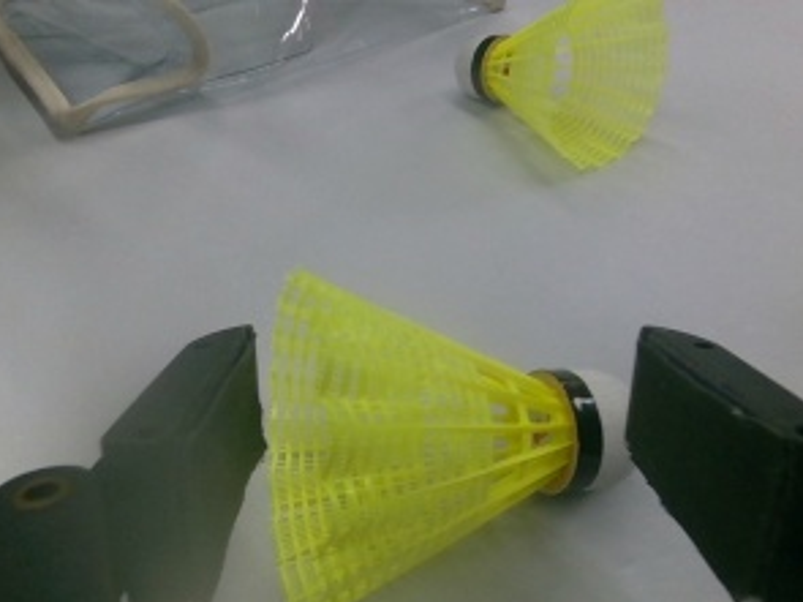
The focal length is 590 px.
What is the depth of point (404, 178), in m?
0.22
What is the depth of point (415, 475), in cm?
10.2
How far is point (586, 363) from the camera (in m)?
0.16
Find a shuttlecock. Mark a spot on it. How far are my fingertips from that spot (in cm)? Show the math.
Where the fingertips would meet: at (437, 371), depth ≈ 11.2 cm
Shuttlecock: at (572, 72), depth ≈ 24.0 cm
Ahead = object depth - fingertip depth = 24.0 - 11.2 = 12.8 cm
Right of the fingertips ≈ 6.6 cm
Down from the fingertips ≈ -11.3 cm
Straight-line distance = √(ahead² + right² + down²) = √(12.8² + 6.6² + (-11.3)²) = 18.3 cm
